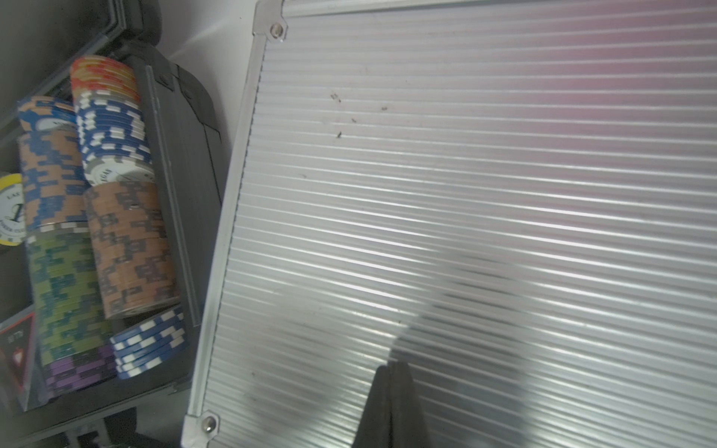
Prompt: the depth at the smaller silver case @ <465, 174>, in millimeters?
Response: 88

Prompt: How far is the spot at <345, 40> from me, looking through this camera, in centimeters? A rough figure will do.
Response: 10

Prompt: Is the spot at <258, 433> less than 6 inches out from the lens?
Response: Yes.

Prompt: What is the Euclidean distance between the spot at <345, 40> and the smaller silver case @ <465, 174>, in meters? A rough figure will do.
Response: 0.07

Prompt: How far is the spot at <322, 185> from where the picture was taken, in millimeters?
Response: 102

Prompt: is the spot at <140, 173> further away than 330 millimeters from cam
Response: No.

